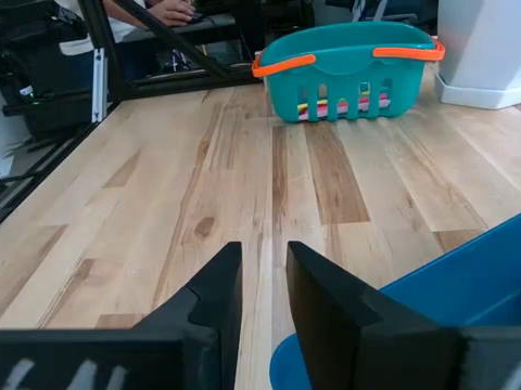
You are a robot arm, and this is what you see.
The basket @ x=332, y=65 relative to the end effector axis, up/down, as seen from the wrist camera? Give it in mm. About 53 mm up.
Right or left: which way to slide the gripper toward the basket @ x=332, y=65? My answer: right.
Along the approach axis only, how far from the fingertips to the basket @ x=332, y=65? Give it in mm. Estimated 374 mm.
